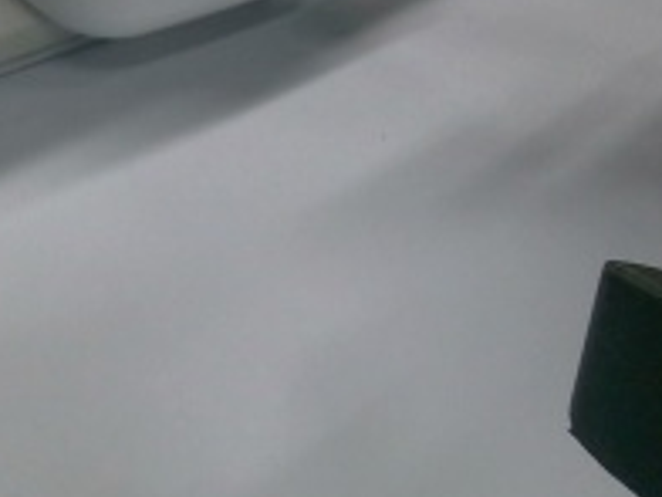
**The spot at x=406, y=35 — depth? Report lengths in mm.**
It's roughly 298mm from the lens.

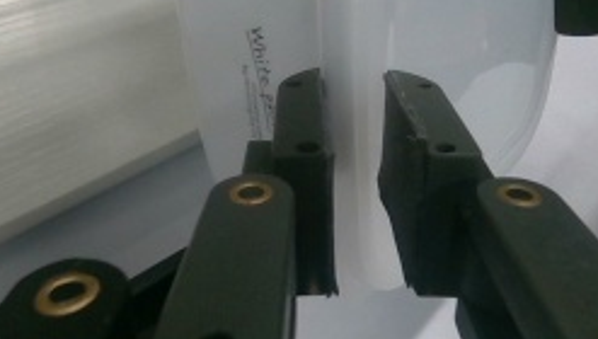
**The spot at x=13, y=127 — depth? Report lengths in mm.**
It's roughly 206mm from the lens.

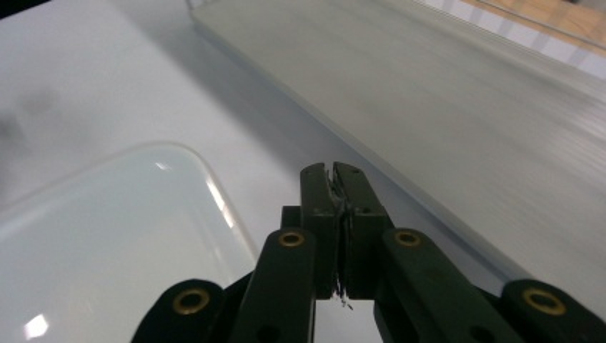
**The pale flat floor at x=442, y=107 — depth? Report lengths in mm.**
It's roughly 207mm from the lens.

